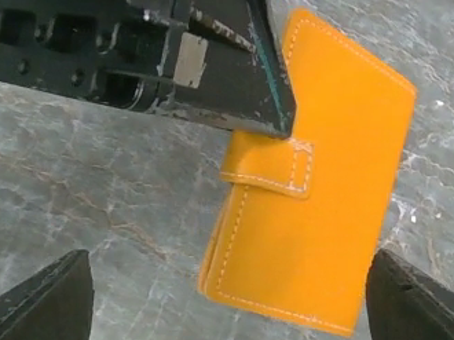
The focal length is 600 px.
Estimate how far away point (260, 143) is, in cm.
19.4
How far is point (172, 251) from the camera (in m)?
0.297
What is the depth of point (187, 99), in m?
0.145
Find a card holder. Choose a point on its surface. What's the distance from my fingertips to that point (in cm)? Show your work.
Where the fingertips would meet: at (228, 261), depth ≈ 15.0 cm
Card holder: at (304, 209), depth ≈ 20.8 cm
Forward = object depth - fingertip depth = 20.8 - 15.0 = 5.8 cm
Right of the fingertips ≈ 2.6 cm
Down from the fingertips ≈ -1.1 cm
Total distance = √(forward² + right² + down²) = √(5.8² + 2.6² + (-1.1)²) = 6.5 cm
